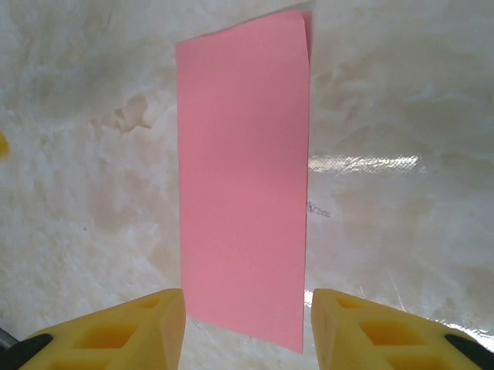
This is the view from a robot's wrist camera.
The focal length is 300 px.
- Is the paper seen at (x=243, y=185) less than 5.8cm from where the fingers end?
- no
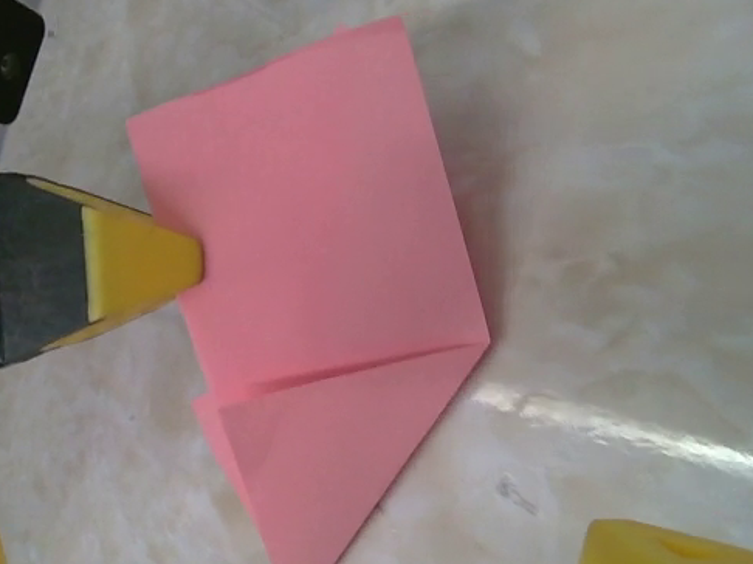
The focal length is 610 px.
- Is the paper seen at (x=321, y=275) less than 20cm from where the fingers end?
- yes
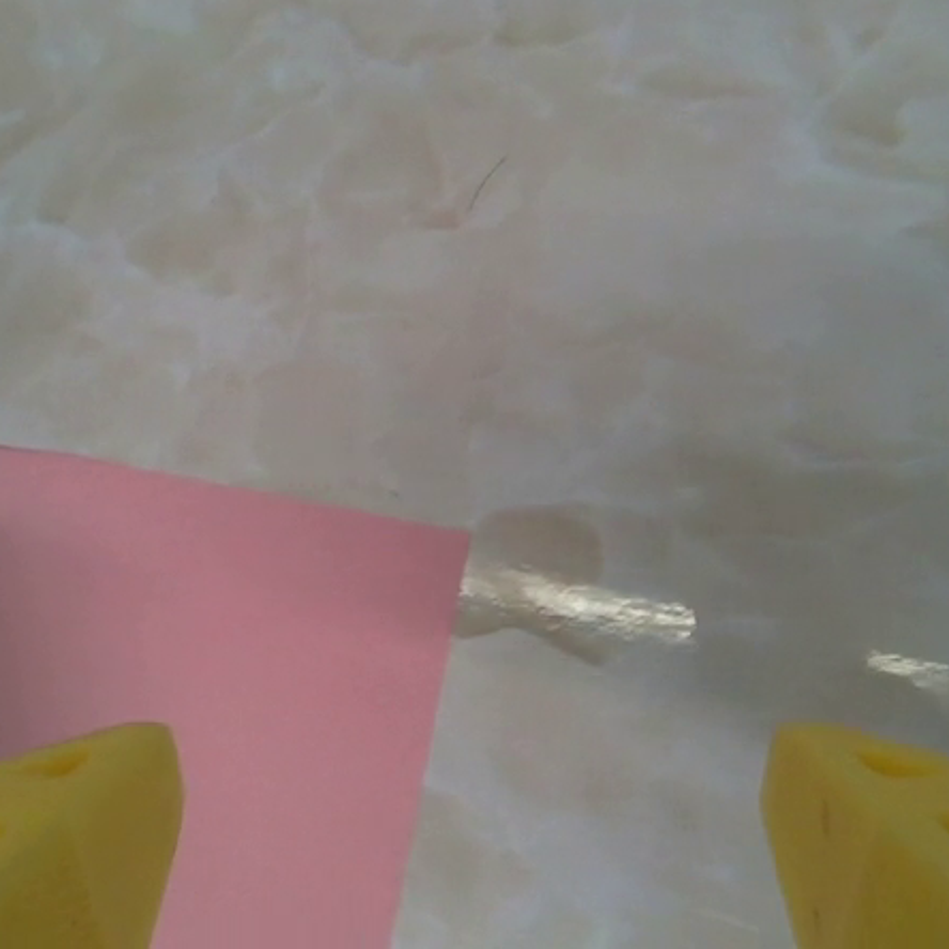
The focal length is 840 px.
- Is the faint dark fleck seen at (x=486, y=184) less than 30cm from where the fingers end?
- yes
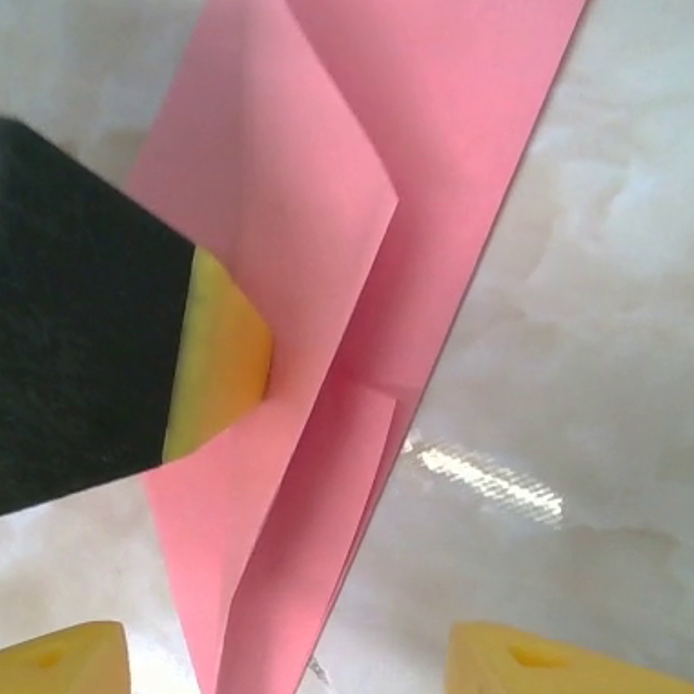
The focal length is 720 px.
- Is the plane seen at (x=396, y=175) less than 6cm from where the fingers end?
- no
